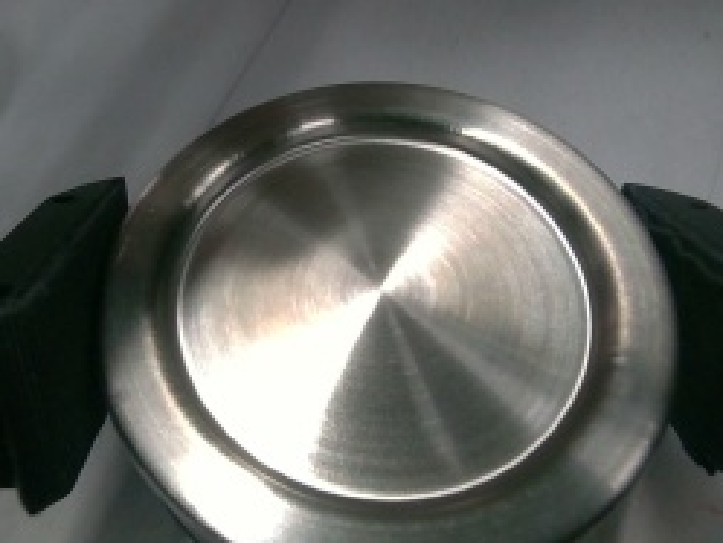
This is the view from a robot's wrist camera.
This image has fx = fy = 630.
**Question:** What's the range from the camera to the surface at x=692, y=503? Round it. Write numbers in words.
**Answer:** Nine centimetres.

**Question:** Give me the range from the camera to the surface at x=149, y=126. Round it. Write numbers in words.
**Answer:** Twelve centimetres.

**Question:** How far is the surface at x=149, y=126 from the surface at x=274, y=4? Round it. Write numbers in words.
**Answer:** Four centimetres.

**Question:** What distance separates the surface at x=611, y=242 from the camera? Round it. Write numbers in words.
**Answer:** Eight centimetres.

